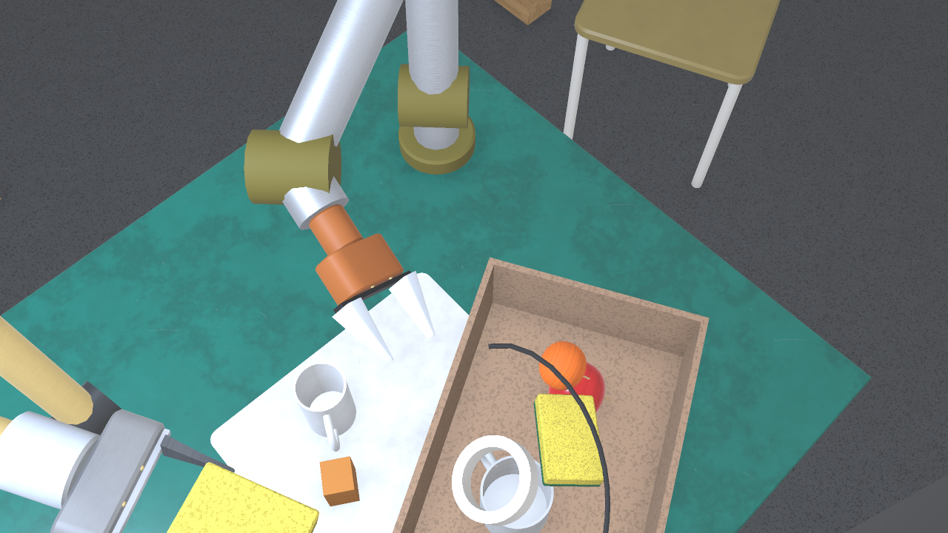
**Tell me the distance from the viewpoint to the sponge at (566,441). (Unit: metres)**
1.08 m.

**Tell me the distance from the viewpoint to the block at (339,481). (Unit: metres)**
1.10 m.

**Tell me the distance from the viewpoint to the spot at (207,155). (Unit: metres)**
2.47 m.

